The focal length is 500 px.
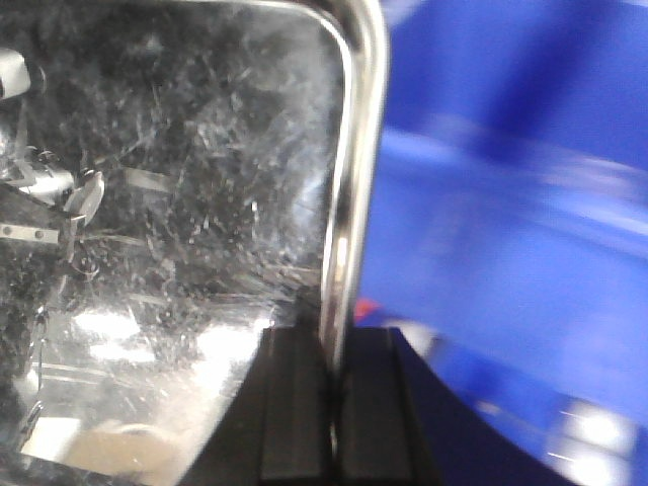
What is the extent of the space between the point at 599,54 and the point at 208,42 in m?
0.460

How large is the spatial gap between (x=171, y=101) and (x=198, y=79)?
0.035ft

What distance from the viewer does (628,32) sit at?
0.444 metres

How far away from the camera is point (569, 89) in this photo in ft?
1.699

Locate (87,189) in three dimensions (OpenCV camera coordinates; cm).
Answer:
(-7.1, -1.1, 15.2)

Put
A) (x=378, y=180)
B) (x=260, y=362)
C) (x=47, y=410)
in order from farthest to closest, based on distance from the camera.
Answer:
(x=378, y=180) > (x=47, y=410) > (x=260, y=362)

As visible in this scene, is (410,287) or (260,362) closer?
(260,362)

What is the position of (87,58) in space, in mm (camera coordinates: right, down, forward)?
(-67, -48, 143)

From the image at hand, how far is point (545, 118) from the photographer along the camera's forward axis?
21.78 inches

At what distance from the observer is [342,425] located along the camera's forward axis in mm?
82

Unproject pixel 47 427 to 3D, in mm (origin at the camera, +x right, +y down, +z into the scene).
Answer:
(-89, 65, 163)

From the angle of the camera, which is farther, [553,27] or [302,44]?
[553,27]

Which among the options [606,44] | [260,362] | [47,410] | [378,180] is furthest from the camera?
[606,44]

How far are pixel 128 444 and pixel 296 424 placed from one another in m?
0.094

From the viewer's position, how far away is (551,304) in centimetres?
31.3

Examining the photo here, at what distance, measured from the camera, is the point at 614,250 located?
0.873 ft

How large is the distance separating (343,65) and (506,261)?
0.704 ft

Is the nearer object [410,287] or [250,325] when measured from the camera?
[250,325]

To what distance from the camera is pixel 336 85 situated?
128 mm

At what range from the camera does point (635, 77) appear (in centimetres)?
47.4

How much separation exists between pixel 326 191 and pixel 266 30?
1.74 inches

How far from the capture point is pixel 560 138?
1.814ft

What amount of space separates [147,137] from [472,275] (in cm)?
24.4
